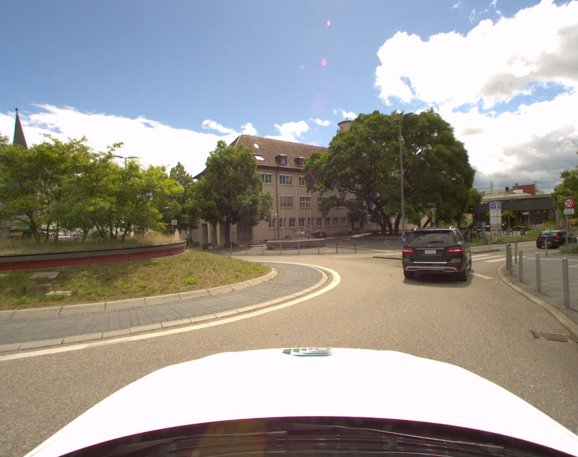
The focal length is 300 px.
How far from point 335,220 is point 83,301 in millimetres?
49638

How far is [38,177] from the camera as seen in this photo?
1029 cm

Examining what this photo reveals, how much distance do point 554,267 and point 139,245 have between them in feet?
48.4

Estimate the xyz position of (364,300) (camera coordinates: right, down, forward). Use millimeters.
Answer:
(1805, 1686, 7067)

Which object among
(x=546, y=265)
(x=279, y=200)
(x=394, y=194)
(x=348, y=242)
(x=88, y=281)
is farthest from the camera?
(x=279, y=200)

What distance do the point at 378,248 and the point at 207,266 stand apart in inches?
795

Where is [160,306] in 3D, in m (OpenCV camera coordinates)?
(-2.86, 1.73, 6.85)

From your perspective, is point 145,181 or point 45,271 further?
point 145,181

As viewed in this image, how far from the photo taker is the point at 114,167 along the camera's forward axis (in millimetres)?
9489

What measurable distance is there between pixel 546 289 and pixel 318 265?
9.69m

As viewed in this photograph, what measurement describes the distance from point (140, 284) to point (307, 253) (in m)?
17.4

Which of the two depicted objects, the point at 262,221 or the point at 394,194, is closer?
the point at 394,194

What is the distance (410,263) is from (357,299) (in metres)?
3.17

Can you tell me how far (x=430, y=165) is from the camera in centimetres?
3313

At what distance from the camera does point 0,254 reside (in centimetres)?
817

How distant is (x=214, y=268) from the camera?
10.1 metres

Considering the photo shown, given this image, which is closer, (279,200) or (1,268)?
(1,268)

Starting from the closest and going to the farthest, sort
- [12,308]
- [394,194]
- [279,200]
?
1. [12,308]
2. [394,194]
3. [279,200]

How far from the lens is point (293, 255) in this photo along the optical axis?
23.4 metres

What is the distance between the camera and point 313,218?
51769 mm

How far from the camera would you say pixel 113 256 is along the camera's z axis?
911 cm

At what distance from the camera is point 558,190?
18533 mm

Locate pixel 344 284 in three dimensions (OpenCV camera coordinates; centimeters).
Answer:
(174, 173, 927)
